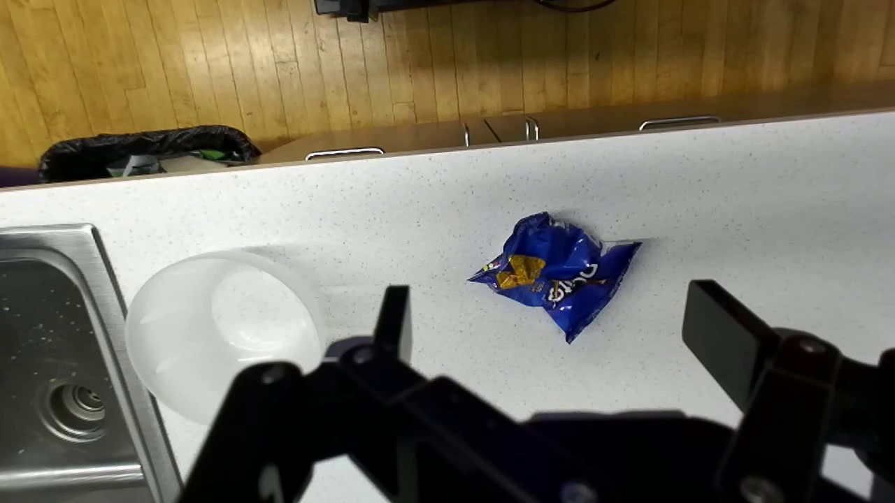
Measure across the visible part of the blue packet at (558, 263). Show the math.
Actual size ≈ 12.6 cm
Edge pixels: (512, 234), (611, 297)
Size in the image = √((611 - 512)² + (297 - 234)²) = 117 px
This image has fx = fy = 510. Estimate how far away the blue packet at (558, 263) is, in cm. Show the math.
Distance from the camera = focal length × actual size / size in the image = 510 × 12.6 / 117 = 54.9 cm
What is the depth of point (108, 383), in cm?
64.9
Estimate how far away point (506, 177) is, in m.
0.554
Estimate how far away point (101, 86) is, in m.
1.353
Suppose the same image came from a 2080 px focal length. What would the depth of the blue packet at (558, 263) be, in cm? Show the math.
Distance from the camera = focal length × actual size / size in the image = 2080 × 12.6 / 117 = 224.0 cm
